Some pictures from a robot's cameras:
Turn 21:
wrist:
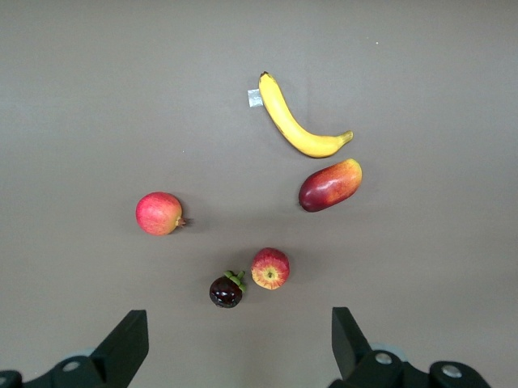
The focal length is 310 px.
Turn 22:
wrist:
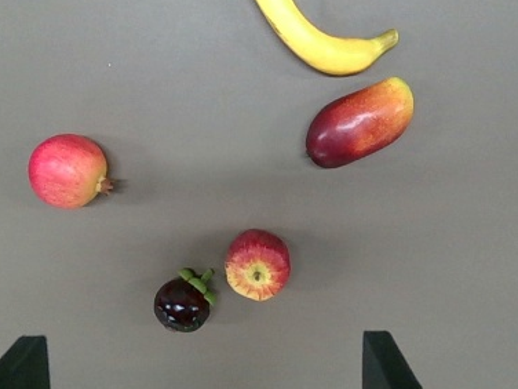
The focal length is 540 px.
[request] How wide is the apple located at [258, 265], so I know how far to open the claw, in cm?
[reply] 6.8 cm
